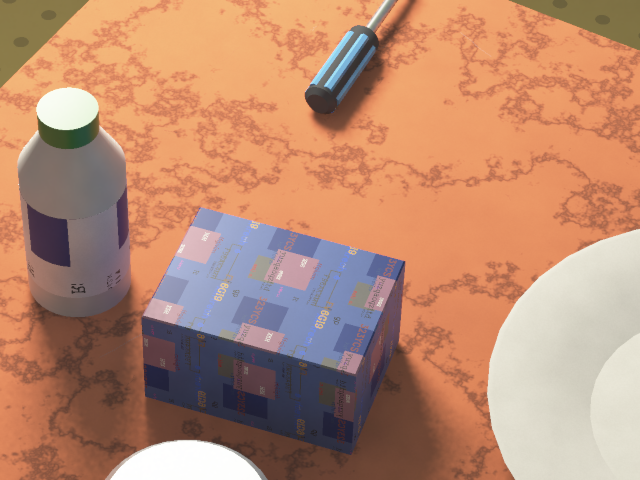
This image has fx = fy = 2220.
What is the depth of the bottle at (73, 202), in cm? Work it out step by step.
Physical size ≈ 5.3 cm
Edge pixels: (21, 205), (127, 199)
Apparent size = √((127 − 21)² + (205 − 199)²) = 106 px
Depth = focal length × physical size ÷ apparent size = 2220 × 5.3 ÷ 106 = 111.0 cm
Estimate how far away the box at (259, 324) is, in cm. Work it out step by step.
Physical size ≈ 12.8 cm
Edge pixels: (154, 294), (389, 361)
Apparent size = √((389 − 154)² + (361 − 294)²) = 244 px
Depth = focal length × physical size ÷ apparent size = 2220 × 12.8 ÷ 244 = 116.5 cm
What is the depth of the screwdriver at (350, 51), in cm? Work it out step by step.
Physical size ≈ 1.9 cm
Edge pixels: (339, 44), (367, 63)
Apparent size = √((367 − 339)² + (63 − 44)²) = 34 px
Depth = focal length × physical size ÷ apparent size = 2220 × 1.9 ÷ 34 = 124.1 cm
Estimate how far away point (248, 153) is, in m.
1.237
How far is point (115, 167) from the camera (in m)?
1.098
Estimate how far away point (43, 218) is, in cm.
110.1
